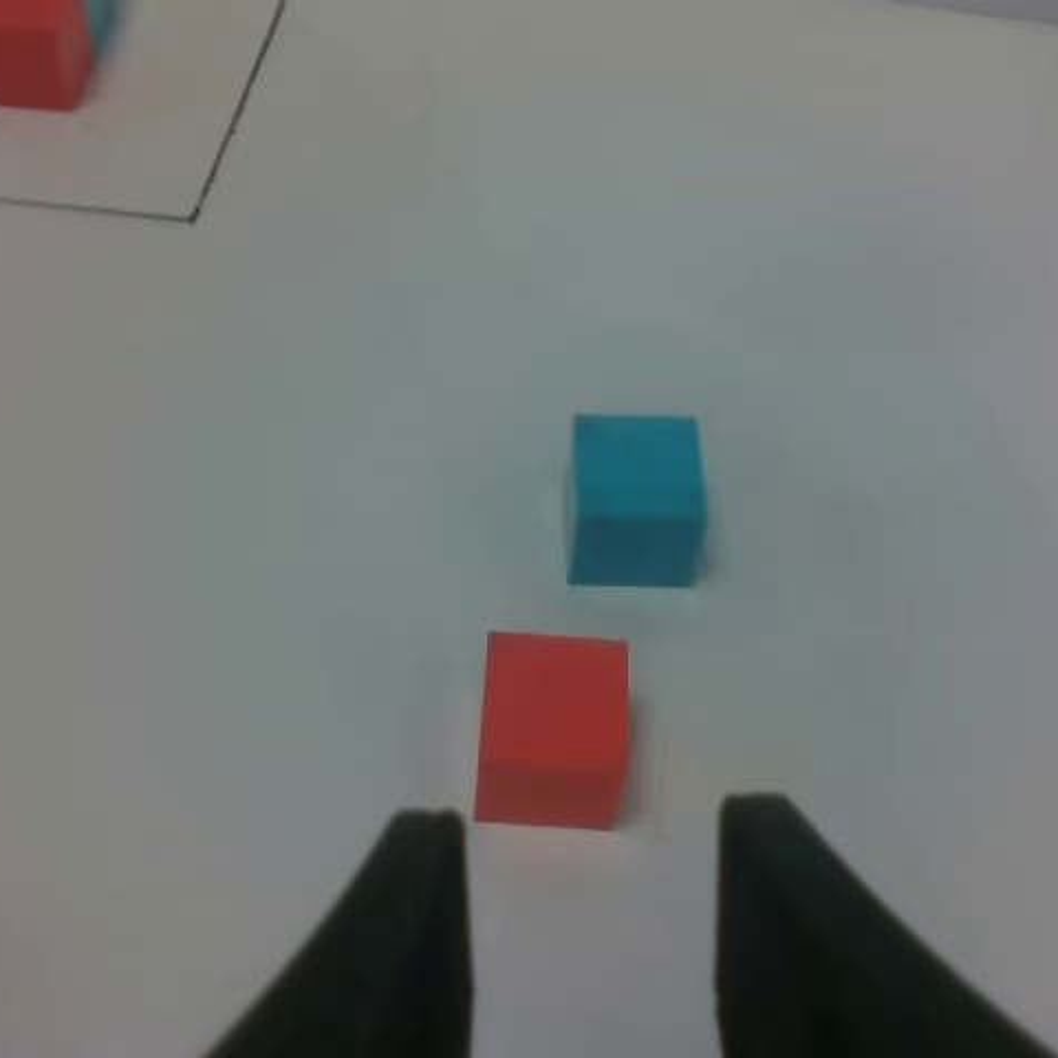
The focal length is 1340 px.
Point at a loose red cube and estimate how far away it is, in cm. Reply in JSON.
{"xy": [554, 730], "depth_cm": 36.2}
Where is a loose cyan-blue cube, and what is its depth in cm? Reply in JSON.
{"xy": [635, 499], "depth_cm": 41.0}
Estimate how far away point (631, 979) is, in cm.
36.0
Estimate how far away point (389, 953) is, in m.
0.091
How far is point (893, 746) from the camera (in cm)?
41.2
